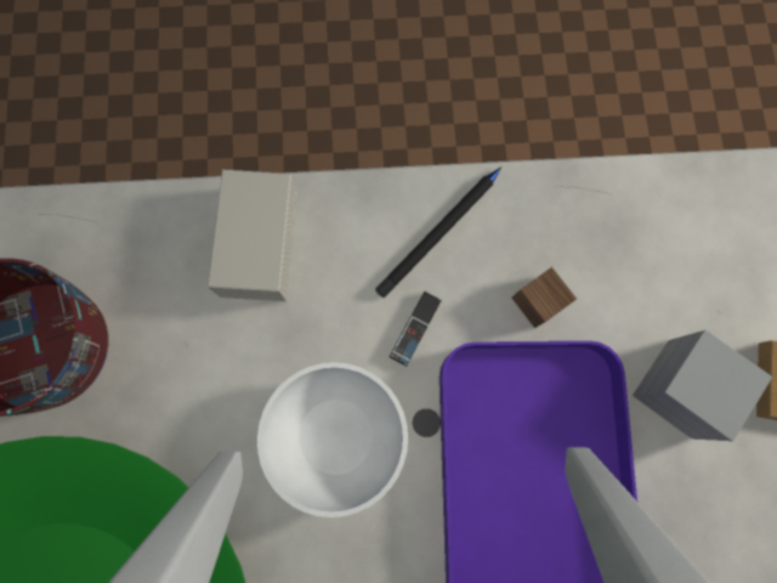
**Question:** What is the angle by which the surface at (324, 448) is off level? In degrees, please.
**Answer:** 0 degrees

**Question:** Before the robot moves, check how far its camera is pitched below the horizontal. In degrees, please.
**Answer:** 78 degrees

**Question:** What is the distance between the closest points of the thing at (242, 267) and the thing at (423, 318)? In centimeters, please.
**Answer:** 7.9 cm

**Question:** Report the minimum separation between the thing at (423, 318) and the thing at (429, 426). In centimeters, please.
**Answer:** 2.9 cm

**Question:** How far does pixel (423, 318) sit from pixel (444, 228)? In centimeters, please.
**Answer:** 6.4 cm

